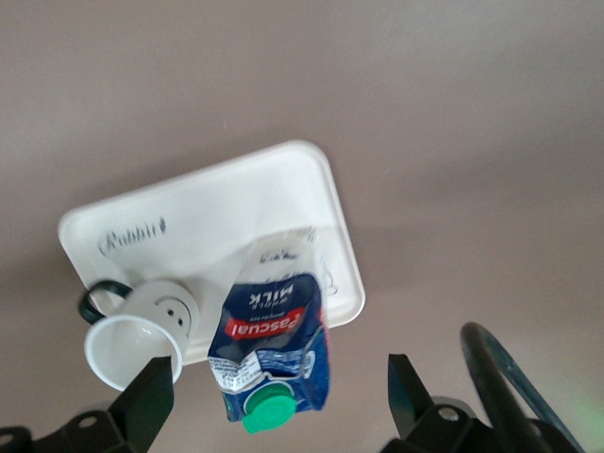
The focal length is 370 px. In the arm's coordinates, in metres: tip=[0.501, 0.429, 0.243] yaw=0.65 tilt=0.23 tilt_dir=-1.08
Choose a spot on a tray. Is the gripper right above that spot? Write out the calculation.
Tray: pixel (207, 218)
Going straight down, the gripper lands at: (299, 208)
Offset right in the picture ≈ -0.100 m
Offset up in the picture ≈ -0.011 m
Picture right, in the arm's axes = (cos(yaw), sin(yaw)) = (cos(0.65), sin(0.65)) = (0.796, 0.605)
Picture up, in the arm's axes = (-sin(yaw), cos(yaw)) = (-0.605, 0.796)
Move = offset right * picture right + offset up * picture up = -0.100 * (0.796, 0.605) + (-0.011) * (-0.605, 0.796) = (-0.073, -0.069) m
Goal = tip + move = (0.501, 0.429) + (-0.073, -0.069) = (0.428, 0.360) m
Distance to move = sqrt((-0.073)^2 + (-0.069)^2) = 0.100 m
Lined up (within 0.02 m)? 0.100 >= 0.02, so no
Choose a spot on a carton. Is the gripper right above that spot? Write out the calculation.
Carton: pixel (274, 339)
Going straight down, the gripper lands at: (299, 208)
Offset right in the picture ≈ -0.008 m
Offset up in the picture ≈ -0.023 m
Picture right, in the arm's axes = (cos(yaw), sin(yaw)) = (cos(0.65), sin(0.65)) = (0.796, 0.605)
Picture up, in the arm's axes = (-sin(yaw), cos(yaw)) = (-0.605, 0.796)
Move = offset right * picture right + offset up * picture up = -0.008 * (0.796, 0.605) + (-0.023) * (-0.605, 0.796) = (0.008, -0.023) m
Goal = tip + move = (0.501, 0.429) + (0.008, -0.023) = (0.509, 0.406) m
Distance to move = sqrt(0.008^2 + (-0.023)^2) = 0.024 m
Lined up (within 0.02 m)? 0.024 >= 0.02, so no
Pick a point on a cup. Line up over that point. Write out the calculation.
Cup: pixel (141, 335)
Going straight down, the gripper lands at: (299, 208)
Offset right in the picture ≈ -0.172 m
Offset up in the picture ≈ -0.128 m
Picture right, in the arm's axes = (cos(yaw), sin(yaw)) = (cos(0.65), sin(0.65)) = (0.796, 0.605)
Picture up, in the arm's axes = (-sin(yaw), cos(yaw)) = (-0.605, 0.796)
Move = offset right * picture right + offset up * picture up = -0.172 * (0.796, 0.605) + (-0.128) * (-0.605, 0.796) = (-0.059, -0.206) m
Goal = tip + move = (0.501, 0.429) + (-0.059, -0.206) = (0.442, 0.223) m
Distance to move = sqrt((-0.059)^2 + (-0.206)^2) = 0.214 m
Lined up to begin with (within 0.02 m)? 0.214 >= 0.02, so no
